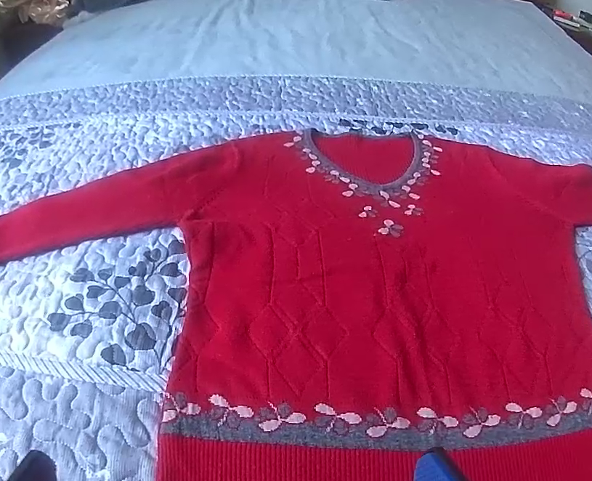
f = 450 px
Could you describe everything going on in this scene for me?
A red knit sweater with grey trim and pale leaf or petal motifs at the neckline and hem is spread out on a bed. Beneath it is a pale quilted cover with dark leafy sprigs, and a plainer light blue-grey area stretches out behind. The dark tips of what look like gripper fingers poke in at the bottom edge.

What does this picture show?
It shows a red patterned sweater laid out on a bed with a light, leaf-printed quilted cover.

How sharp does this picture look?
It is a bit soft and grainy, with fine details slightly smeared.

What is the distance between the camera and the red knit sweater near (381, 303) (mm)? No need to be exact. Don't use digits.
three hundred eighty-eight millimetres

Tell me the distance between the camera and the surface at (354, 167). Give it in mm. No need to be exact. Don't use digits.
five hundred seventy-nine millimetres

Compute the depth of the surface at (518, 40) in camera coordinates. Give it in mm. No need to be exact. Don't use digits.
one thousand ninety-one millimetres

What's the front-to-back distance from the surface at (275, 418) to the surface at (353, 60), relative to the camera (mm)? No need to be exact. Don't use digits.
five hundred ninety-one millimetres

